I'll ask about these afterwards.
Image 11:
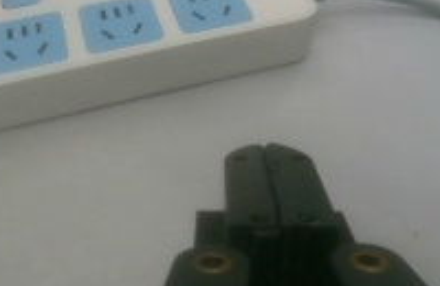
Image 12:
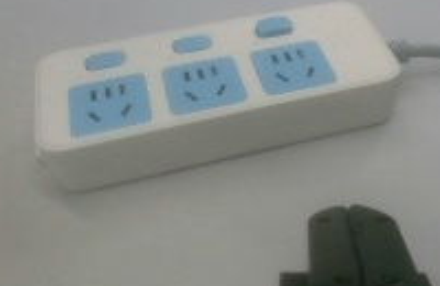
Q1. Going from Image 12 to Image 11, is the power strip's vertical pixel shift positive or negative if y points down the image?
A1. Negative

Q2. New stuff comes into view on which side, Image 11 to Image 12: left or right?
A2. Left

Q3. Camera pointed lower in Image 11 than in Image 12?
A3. Yes

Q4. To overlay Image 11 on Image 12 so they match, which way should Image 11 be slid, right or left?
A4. Right

